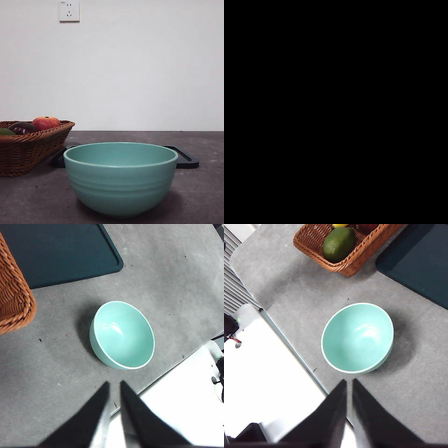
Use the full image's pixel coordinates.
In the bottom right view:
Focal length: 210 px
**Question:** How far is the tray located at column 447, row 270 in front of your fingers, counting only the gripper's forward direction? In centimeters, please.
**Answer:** Estimated 28.0 centimeters.

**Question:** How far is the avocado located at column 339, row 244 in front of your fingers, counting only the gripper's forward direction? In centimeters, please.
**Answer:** Estimated 35.9 centimeters.

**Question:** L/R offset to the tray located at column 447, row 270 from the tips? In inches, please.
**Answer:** For the tray located at column 447, row 270: 6.8 inches to the right.

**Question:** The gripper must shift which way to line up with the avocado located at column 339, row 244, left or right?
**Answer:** Left, as far as I can tell.

